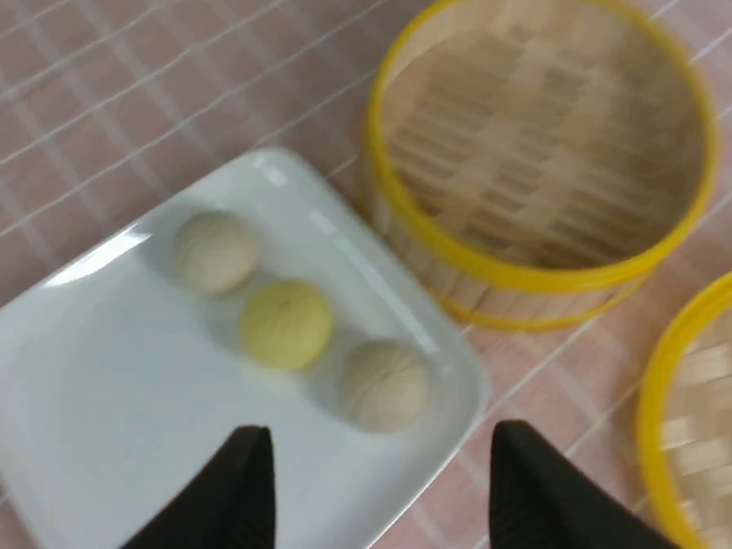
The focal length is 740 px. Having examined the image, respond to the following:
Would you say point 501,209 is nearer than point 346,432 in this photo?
No

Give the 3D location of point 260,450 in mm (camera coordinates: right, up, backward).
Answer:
(-15, -25, -104)

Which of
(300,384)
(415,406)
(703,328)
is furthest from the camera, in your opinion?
(703,328)

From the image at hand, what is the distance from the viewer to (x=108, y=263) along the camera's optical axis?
464 mm

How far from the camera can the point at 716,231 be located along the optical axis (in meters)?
0.53

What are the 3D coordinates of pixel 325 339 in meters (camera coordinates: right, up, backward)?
(-0.024, -0.038, -0.435)

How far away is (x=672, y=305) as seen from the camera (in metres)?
0.50

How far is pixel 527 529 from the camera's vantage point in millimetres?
96

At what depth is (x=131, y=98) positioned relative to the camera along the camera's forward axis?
1.765 ft

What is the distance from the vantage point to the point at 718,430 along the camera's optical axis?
0.46 m

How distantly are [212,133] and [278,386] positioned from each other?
0.652ft

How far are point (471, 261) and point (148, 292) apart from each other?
0.665 ft

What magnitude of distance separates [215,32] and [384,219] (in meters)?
0.23

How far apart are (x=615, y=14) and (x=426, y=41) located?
0.423ft

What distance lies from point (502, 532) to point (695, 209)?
1.312 feet

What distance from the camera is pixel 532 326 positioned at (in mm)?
473

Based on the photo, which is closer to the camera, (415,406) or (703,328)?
(415,406)

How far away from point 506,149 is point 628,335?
14.9cm

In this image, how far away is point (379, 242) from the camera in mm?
481

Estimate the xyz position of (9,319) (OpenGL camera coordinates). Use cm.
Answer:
(-21.0, -2.7, -43.2)

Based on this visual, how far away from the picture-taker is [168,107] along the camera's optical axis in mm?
537

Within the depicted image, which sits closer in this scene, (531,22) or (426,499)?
(426,499)

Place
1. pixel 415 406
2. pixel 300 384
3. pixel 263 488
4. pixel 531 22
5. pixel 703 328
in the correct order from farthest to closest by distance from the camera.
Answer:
pixel 531 22, pixel 703 328, pixel 300 384, pixel 415 406, pixel 263 488
